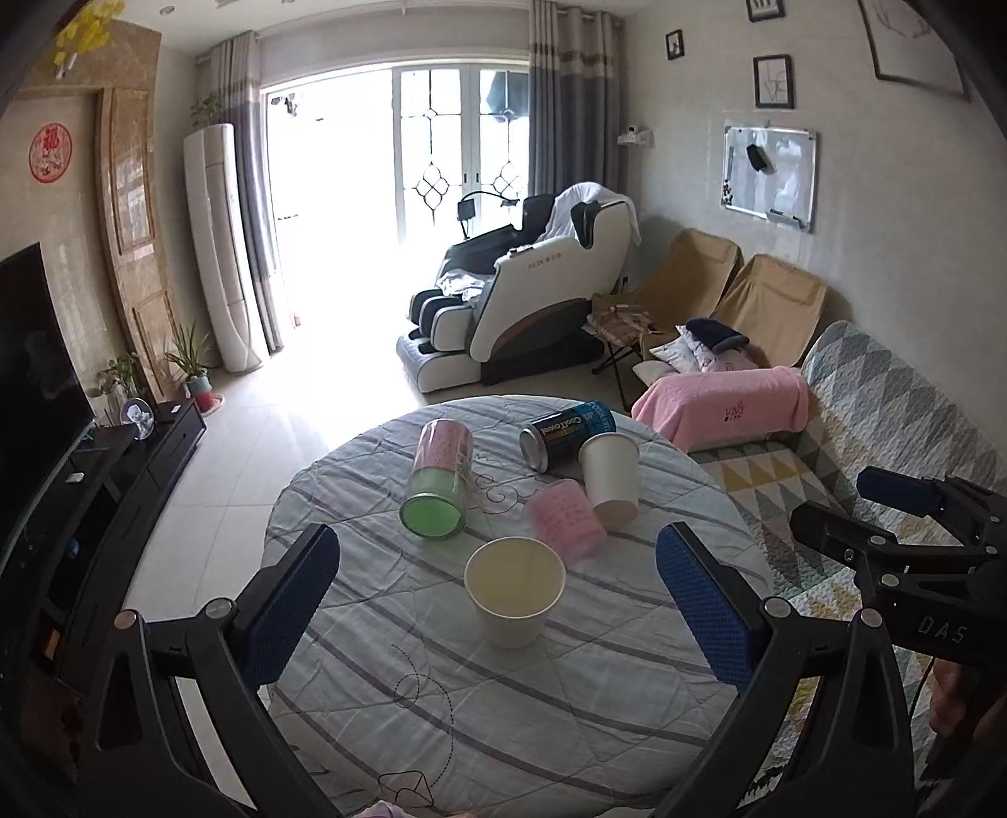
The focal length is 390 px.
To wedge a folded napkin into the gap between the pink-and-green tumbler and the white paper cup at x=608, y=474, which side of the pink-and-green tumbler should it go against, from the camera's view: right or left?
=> Right.
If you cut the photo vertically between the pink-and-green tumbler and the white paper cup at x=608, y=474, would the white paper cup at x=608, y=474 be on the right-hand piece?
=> Yes.
